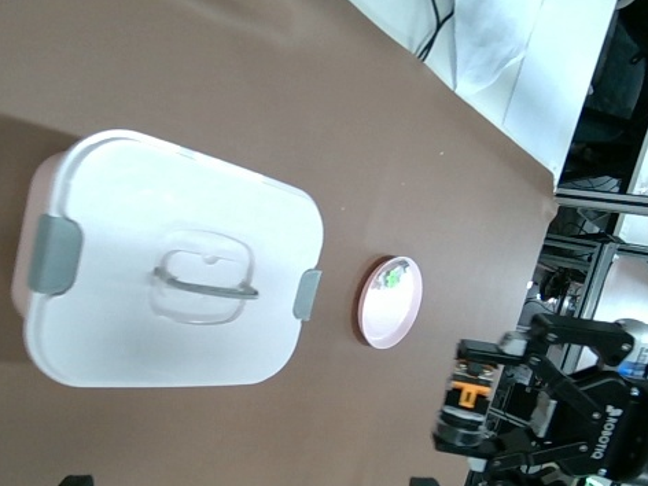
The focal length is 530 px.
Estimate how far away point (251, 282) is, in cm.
59.9
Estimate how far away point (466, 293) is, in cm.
127.0
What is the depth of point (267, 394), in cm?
89.5
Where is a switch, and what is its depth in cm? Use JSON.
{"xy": [468, 393], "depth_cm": 34.9}
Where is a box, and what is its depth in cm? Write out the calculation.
Pixel: (116, 328)
Endpoints: (144, 388), (190, 150)
Span in pixels = sqrt((190 - 144)^2 + (388 - 150)^2) = 242 px
Real span: about 24.0 cm
Distance from the camera = focal length * real span / span in pixels = 530 * 24.0 / 242 = 52.6 cm
